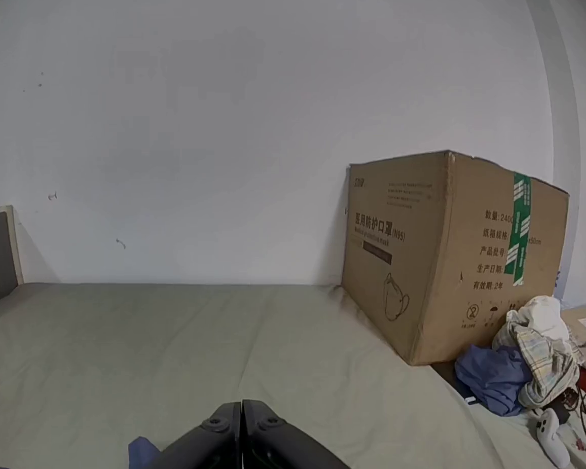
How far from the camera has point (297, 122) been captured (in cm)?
108.9

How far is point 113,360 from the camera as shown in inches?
20.46

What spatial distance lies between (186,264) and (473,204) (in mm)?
1006

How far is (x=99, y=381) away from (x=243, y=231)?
776 mm

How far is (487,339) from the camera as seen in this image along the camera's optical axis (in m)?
0.64

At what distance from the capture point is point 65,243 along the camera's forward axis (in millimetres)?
991

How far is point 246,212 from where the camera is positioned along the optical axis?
111.3 centimetres

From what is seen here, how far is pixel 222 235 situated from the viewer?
1111mm

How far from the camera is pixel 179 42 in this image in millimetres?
957

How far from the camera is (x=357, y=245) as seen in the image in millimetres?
1053

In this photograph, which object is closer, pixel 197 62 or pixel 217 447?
pixel 217 447

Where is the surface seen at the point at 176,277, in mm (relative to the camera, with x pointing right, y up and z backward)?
(-475, -170, -1103)

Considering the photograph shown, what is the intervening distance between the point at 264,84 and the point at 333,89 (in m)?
0.27

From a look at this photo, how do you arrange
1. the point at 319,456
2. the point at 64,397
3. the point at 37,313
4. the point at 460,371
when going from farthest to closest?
1. the point at 37,313
2. the point at 460,371
3. the point at 64,397
4. the point at 319,456

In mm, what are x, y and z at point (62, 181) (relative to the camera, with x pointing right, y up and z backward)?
(-962, 271, -953)

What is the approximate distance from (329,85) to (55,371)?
1.29 m

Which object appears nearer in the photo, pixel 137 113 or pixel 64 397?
pixel 64 397

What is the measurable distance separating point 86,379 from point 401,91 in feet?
4.80

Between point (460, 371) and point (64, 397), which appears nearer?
point (64, 397)

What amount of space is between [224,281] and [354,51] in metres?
1.12

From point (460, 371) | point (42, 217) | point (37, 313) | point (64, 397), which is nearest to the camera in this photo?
point (64, 397)

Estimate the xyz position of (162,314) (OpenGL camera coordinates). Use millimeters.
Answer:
(-392, -238, -786)

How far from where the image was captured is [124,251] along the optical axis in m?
1.05
